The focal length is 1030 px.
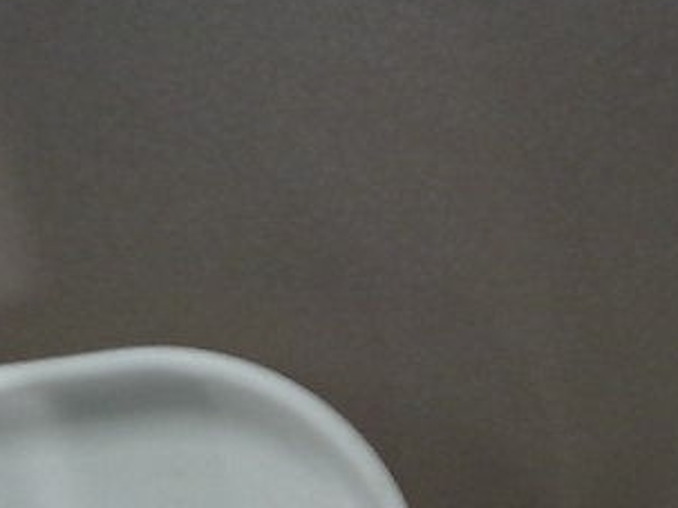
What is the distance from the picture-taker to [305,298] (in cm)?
14.4

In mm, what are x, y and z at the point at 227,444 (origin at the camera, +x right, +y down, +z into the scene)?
(-16, 27, 144)

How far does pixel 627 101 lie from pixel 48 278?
8.3cm

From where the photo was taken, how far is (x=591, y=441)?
142 millimetres

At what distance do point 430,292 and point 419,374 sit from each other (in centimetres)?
1.2

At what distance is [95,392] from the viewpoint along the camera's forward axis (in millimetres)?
146

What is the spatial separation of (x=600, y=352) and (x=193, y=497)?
0.061 m

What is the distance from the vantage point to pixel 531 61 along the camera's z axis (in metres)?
0.140

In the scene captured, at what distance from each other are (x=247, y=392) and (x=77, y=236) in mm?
32

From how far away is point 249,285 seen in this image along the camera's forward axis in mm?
145

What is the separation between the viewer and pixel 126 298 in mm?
146

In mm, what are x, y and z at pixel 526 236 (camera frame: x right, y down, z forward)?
(26, -2, 141)

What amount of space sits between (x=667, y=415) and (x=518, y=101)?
4.8 centimetres

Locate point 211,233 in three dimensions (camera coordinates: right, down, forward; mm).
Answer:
(-18, -3, 145)

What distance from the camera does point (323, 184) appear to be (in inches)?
5.63

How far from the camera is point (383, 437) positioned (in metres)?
0.144

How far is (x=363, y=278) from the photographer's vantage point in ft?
0.470
